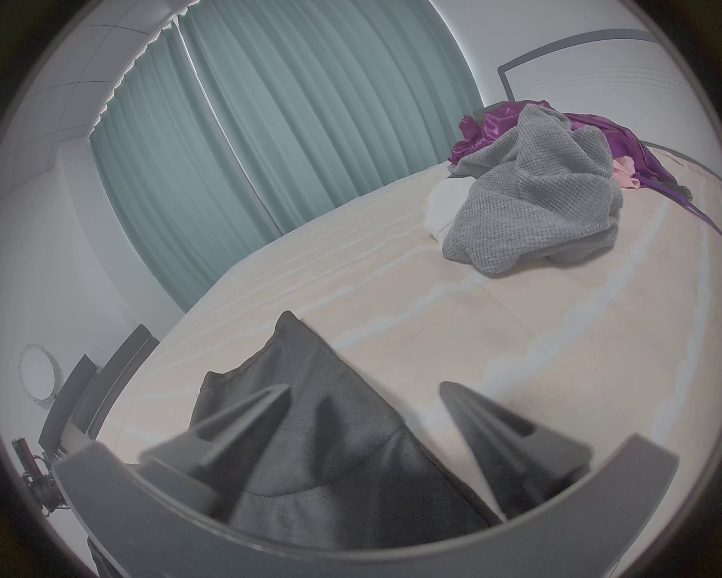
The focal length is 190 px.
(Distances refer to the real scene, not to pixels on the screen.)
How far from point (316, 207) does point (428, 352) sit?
1251 mm

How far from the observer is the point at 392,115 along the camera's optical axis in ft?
3.301

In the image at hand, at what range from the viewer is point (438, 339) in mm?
115

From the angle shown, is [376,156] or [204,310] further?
[376,156]

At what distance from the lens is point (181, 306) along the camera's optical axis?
5.803 feet

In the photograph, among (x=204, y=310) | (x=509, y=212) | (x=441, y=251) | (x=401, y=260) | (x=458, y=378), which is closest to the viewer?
(x=458, y=378)

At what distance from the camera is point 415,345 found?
0.392 ft

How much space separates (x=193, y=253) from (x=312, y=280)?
75.27 inches

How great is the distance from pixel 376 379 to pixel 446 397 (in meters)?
0.044

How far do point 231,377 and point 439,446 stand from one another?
0.655ft

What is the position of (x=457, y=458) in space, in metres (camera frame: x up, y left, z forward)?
(-0.072, -0.041, 0.061)

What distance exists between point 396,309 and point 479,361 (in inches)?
3.00

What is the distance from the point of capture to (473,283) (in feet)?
0.450

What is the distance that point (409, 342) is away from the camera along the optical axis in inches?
4.87

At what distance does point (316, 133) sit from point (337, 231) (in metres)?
0.941

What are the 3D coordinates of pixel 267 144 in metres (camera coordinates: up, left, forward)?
(0.899, 0.579, 0.973)

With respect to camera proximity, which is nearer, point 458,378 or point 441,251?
point 458,378

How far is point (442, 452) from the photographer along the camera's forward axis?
0.215ft

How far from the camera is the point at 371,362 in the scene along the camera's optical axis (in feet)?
0.407

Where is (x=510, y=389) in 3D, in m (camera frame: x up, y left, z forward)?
(-0.048, -0.072, 0.072)

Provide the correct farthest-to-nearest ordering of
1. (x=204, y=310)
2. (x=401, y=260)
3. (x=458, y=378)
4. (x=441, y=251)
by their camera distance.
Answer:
1. (x=204, y=310)
2. (x=401, y=260)
3. (x=441, y=251)
4. (x=458, y=378)

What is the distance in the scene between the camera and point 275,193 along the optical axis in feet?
3.781

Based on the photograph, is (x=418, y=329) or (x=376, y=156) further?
(x=376, y=156)
